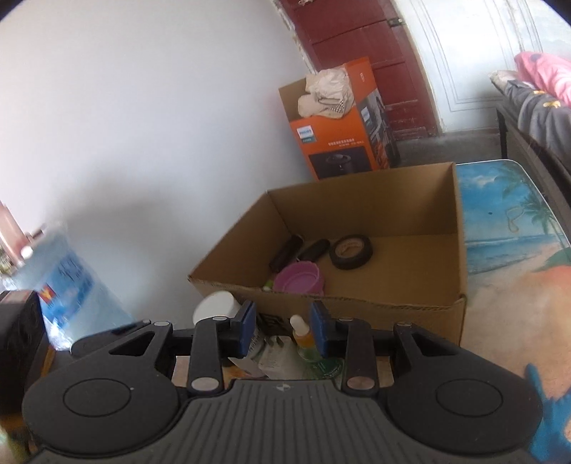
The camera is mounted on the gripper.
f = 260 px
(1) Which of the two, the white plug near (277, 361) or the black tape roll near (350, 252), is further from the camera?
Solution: Looks like the black tape roll.
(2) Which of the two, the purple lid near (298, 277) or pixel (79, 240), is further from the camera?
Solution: Looks like pixel (79, 240).
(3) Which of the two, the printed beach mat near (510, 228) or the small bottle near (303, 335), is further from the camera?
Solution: Looks like the printed beach mat.
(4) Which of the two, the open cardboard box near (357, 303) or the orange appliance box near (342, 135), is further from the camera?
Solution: Looks like the orange appliance box.
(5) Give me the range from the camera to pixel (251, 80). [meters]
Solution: About 1.250 m.
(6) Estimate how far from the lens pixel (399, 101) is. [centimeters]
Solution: I'd estimate 160.1 cm.
